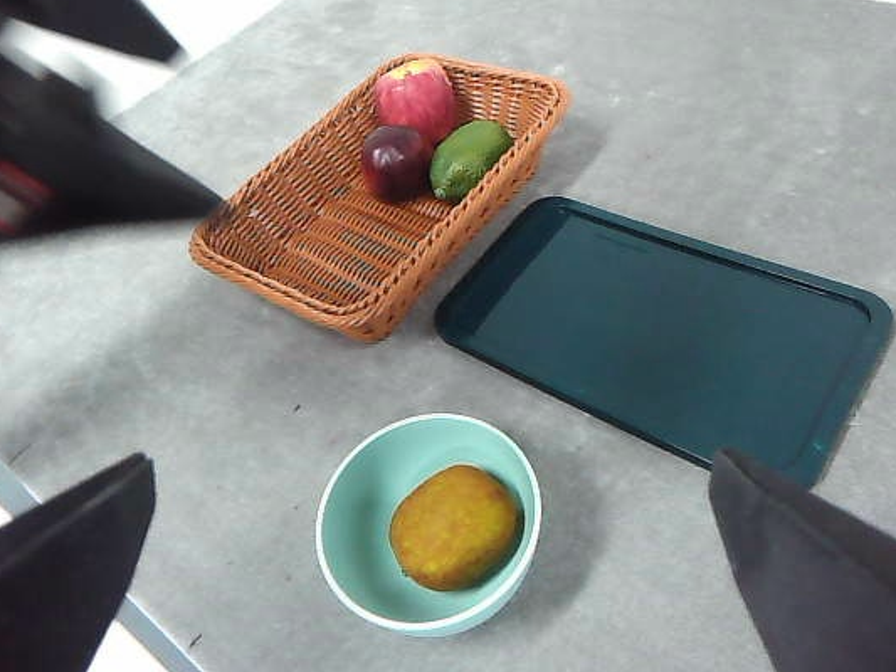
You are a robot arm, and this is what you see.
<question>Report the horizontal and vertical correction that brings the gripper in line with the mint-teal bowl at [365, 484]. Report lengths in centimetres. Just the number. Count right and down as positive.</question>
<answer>-3.9, +19.2</answer>
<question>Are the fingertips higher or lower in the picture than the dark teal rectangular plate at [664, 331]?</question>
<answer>lower</answer>
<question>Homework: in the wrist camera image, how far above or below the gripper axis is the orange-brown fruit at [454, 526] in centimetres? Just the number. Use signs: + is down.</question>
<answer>+18.8</answer>
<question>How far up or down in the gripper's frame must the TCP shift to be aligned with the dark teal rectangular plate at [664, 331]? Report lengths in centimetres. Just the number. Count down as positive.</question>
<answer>+13.4</answer>
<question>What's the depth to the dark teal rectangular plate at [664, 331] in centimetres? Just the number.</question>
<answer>50.3</answer>
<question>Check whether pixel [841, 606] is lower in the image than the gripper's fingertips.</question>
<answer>yes</answer>
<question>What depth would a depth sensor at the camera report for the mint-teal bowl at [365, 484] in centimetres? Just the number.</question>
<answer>44.3</answer>
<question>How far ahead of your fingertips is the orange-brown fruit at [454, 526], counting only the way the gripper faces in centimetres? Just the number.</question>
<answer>22.5</answer>
